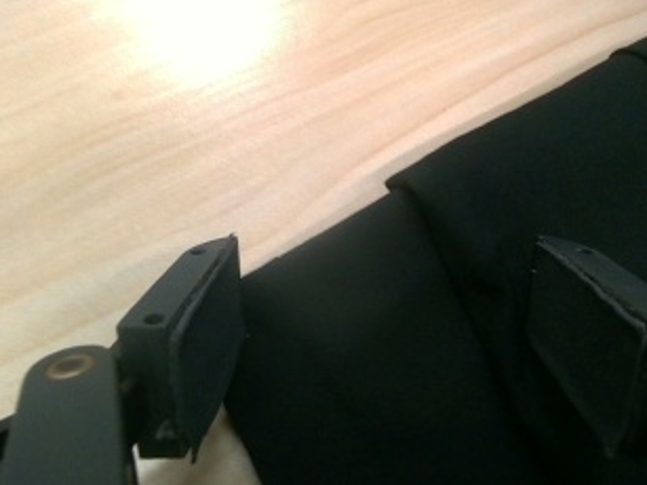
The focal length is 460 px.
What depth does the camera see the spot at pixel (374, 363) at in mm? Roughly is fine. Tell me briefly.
I'd estimate 96 millimetres.
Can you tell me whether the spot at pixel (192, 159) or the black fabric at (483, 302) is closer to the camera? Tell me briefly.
Should be the black fabric at (483, 302).
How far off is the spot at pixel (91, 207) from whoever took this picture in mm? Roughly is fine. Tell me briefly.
123 millimetres, roughly.
